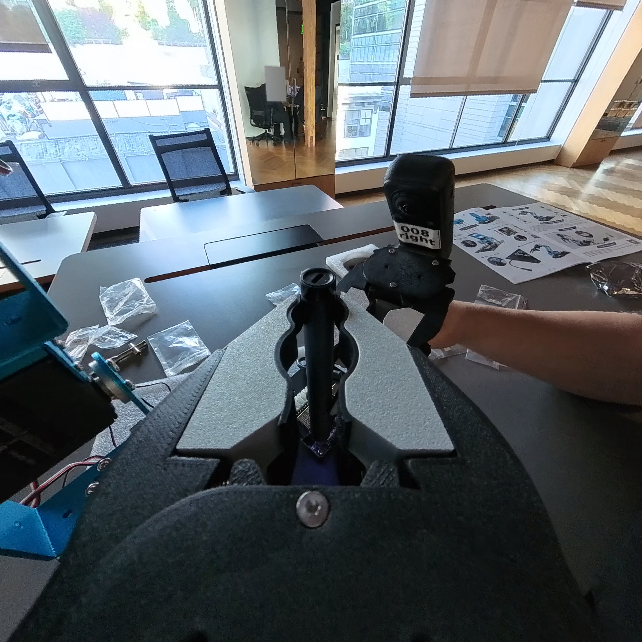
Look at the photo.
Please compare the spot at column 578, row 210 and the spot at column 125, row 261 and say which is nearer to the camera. the spot at column 125, row 261
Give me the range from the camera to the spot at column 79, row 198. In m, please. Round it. 2.7 metres
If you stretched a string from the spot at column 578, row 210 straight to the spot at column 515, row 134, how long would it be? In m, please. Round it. 2.1 metres
